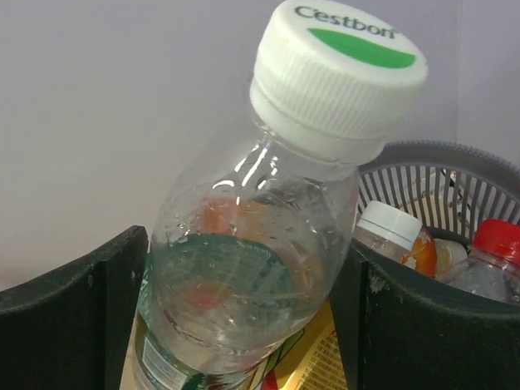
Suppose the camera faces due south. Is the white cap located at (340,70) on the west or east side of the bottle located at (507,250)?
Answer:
East
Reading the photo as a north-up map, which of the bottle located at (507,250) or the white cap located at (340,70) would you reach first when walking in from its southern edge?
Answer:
The bottle
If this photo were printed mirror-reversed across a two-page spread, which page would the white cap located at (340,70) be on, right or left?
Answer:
Left
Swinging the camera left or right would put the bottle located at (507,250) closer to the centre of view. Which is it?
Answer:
Right
